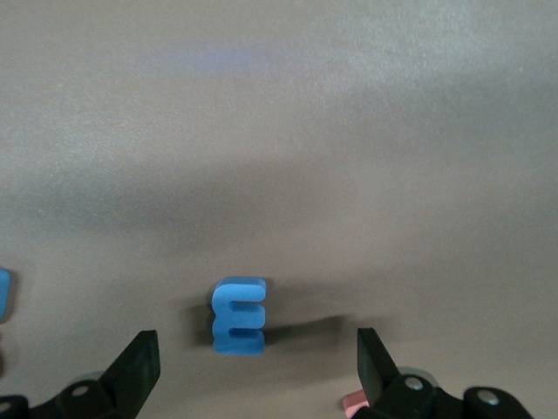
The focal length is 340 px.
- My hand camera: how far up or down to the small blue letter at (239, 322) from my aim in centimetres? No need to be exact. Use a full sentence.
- In gripper coordinates, the vertical delta from the gripper's pointing axis to the small blue letter at (239, 322) is 1 centimeter up.
